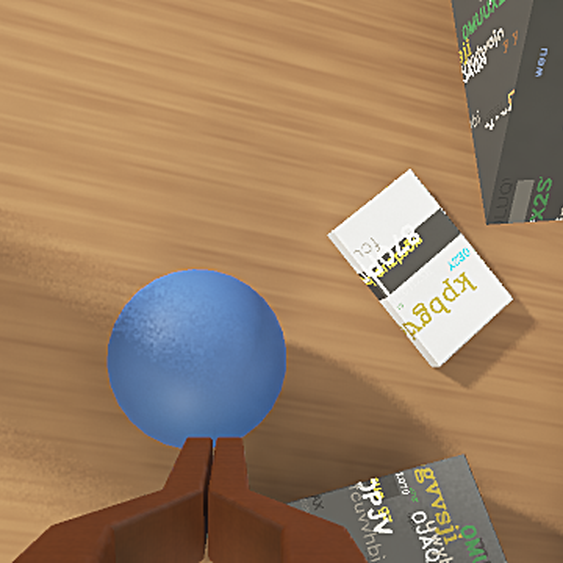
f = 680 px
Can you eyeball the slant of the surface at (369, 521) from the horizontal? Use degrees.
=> 18°.
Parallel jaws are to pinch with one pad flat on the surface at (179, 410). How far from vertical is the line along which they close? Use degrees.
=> 38°.
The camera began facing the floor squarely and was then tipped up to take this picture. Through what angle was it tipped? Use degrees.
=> 16°.
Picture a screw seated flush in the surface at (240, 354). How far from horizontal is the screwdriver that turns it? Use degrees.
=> 70°.
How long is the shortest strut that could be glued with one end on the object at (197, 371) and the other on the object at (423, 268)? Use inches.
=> 1.8 inches.
